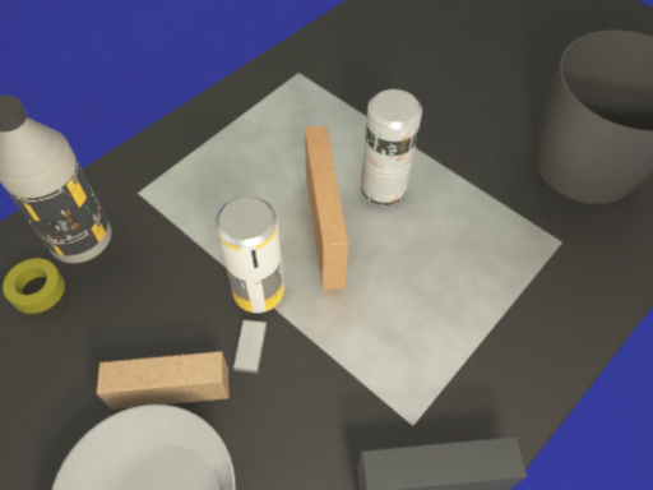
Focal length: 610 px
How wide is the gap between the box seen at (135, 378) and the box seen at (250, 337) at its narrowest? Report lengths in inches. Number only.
0.2
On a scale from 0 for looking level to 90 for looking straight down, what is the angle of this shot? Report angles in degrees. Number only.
58
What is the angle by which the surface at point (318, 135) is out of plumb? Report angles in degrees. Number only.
90
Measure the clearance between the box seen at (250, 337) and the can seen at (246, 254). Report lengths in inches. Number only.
0.4
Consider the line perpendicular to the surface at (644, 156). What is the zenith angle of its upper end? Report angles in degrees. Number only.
85
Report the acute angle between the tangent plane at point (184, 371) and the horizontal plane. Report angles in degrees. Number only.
0
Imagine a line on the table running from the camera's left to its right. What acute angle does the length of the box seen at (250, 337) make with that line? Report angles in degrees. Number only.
83
